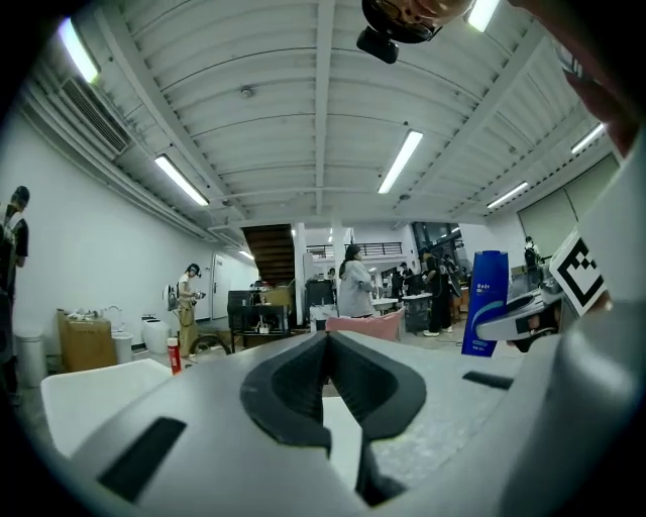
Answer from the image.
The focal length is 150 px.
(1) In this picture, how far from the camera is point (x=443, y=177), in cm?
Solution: 230.8 centimeters
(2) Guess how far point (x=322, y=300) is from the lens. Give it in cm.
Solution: 287.4 centimeters
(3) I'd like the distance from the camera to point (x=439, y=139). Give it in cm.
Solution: 156.3 centimeters
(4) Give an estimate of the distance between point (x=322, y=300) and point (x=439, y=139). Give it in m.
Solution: 3.333 meters
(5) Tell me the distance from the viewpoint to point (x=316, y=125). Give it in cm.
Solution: 138.9 centimeters
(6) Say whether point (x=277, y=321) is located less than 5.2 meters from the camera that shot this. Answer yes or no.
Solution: Yes
